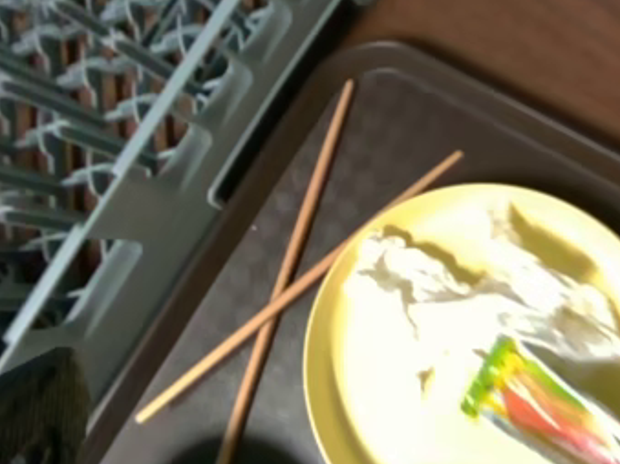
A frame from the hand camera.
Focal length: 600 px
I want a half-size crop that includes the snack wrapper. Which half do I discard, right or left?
left

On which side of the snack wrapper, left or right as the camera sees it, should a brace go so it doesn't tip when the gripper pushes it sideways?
right

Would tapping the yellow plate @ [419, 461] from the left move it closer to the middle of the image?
no

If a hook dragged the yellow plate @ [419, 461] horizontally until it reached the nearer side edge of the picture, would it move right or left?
right

